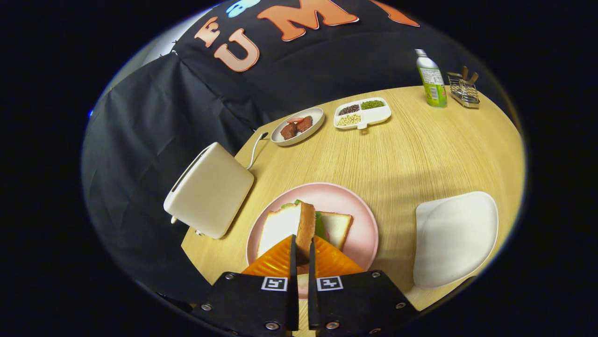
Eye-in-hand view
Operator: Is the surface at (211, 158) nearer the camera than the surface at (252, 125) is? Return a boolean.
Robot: true
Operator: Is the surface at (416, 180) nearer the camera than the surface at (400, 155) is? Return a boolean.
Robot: true
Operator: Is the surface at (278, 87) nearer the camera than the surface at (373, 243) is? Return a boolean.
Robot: false
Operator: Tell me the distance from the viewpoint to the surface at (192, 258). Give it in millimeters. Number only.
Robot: 313
